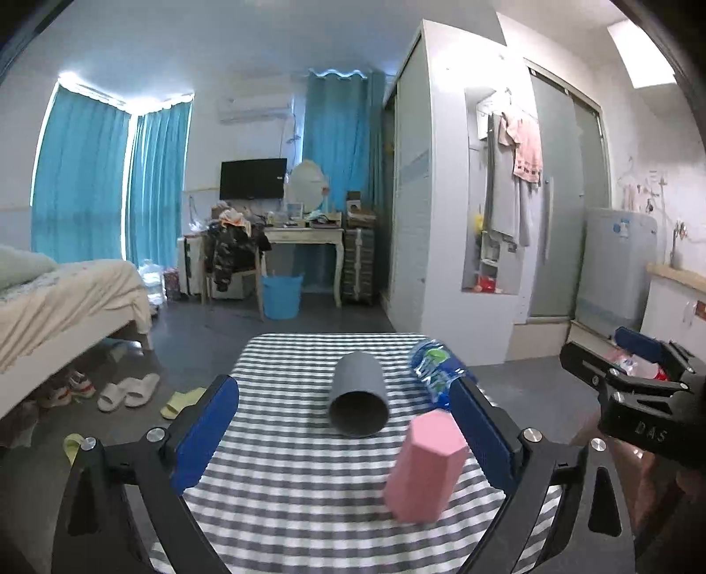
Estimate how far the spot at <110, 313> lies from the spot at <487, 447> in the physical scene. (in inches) ~62.7 inches.
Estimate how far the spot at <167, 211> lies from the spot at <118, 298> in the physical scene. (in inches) ~83.6 inches.
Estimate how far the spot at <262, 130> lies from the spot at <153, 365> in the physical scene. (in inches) ~98.5 inches.
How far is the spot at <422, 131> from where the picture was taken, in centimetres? ~124.2 centimetres.
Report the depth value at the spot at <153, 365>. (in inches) ~49.3 inches.
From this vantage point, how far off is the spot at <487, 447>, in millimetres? ~72 millimetres.
